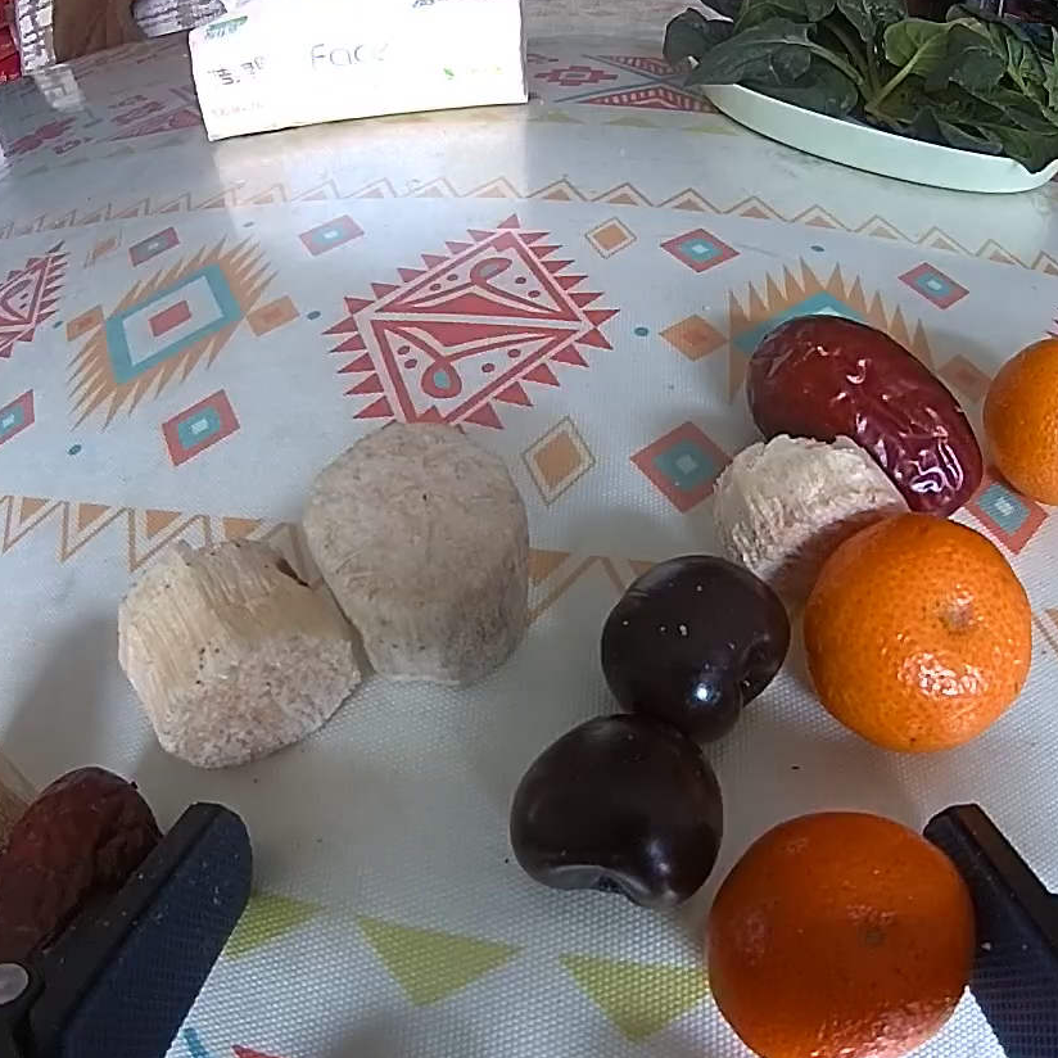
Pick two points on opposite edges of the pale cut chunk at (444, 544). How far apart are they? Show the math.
Actual span ≈ 3.0 cm
Edge pixels: (339, 602), (522, 503)
Apparent span = sqrt((522 - 339)^2 + (602 - 503)^2) = 208 px
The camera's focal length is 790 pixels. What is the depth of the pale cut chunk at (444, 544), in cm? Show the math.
Distance from the camera = focal length * actual span / apparent span = 790 * 3.0 / 208 = 11.4 cm
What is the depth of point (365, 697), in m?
0.128
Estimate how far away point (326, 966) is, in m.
0.102
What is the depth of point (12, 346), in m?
0.197
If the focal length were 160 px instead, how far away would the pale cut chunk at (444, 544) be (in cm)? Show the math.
Distance from the camera = focal length * actual span / apparent span = 160 * 3.0 / 208 = 2.3 cm
